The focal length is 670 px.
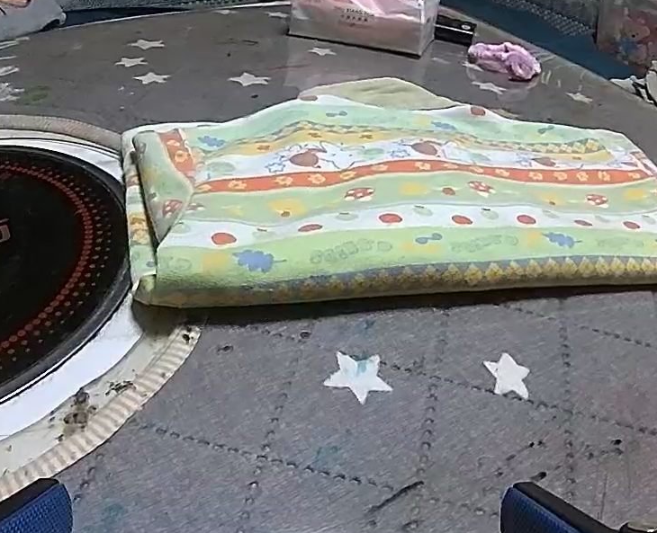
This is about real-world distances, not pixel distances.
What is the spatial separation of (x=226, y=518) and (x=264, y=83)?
35.5 cm

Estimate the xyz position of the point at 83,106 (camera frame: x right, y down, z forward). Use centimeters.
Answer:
(-16.1, -10.9, 41.5)

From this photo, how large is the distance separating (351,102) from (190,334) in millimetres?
191

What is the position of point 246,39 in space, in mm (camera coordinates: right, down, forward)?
(-70, -199, 560)

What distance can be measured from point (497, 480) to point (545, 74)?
1.558 feet

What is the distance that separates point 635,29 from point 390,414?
1.92m

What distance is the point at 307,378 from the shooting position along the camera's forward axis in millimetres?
235

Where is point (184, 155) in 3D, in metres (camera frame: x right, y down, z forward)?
(-0.071, -0.056, 0.325)

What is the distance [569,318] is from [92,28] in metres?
0.50

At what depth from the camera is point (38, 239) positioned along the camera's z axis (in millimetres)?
297

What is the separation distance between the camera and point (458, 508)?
195 millimetres

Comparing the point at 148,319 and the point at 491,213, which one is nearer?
the point at 148,319

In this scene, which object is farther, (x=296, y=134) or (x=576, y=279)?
(x=296, y=134)

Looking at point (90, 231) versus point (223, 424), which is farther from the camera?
point (90, 231)

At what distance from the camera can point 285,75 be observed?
0.49 m

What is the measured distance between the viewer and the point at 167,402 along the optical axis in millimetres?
218

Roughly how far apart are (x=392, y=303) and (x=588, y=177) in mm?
162

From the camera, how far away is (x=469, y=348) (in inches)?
10.12

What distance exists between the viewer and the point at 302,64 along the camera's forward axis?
51.2 centimetres

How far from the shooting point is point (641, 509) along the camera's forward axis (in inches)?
7.84

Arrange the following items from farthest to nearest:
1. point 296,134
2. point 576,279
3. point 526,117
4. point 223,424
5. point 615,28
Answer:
point 615,28 > point 526,117 > point 296,134 > point 576,279 > point 223,424

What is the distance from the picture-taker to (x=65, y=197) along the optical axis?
1.077ft

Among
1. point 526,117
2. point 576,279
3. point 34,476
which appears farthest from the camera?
point 526,117
